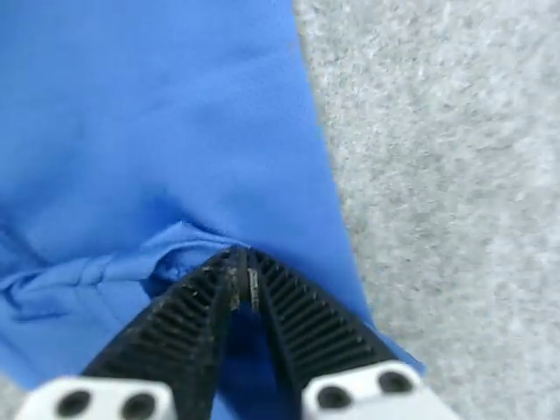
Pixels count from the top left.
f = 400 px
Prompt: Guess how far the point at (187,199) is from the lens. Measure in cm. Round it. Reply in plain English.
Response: The z-distance from the camera to the point at (187,199) is 13 cm.

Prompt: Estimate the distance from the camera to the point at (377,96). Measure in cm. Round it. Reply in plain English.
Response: The estimated depth of the point at (377,96) from the camera is 13 cm.

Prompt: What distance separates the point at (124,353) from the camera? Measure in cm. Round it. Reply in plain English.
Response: The picture puts the point at (124,353) at a depth of 9 cm.

